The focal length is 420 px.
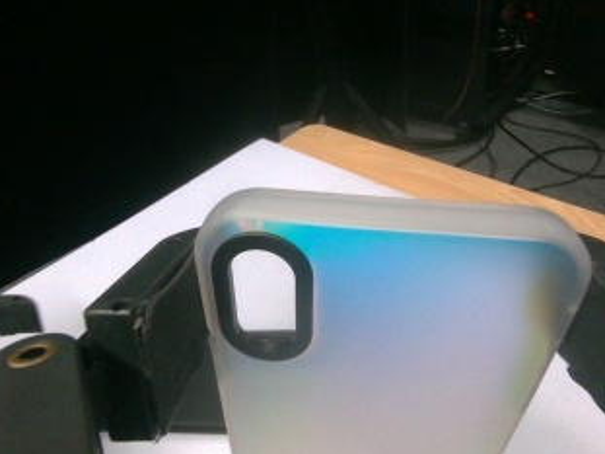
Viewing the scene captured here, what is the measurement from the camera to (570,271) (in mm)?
67

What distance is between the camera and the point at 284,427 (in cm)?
9.3

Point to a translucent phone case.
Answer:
(390, 338)

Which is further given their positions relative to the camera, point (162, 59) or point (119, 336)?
point (162, 59)

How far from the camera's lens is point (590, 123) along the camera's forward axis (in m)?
1.57

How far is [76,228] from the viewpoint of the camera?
1.04 m

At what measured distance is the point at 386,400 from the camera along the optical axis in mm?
86

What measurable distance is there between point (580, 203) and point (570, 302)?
1466 millimetres

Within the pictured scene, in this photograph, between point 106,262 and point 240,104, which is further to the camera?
point 240,104

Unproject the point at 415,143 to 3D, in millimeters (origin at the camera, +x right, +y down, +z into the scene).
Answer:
(445, -328, 1633)

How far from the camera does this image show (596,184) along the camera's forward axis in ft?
4.33

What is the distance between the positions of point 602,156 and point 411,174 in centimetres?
131.1

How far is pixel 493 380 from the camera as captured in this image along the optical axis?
80mm

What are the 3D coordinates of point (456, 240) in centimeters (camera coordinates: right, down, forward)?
(2.5, 0.2, 6.7)

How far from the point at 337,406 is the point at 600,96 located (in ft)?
5.76

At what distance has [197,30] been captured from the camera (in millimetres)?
1145

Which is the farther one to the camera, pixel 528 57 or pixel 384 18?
pixel 528 57
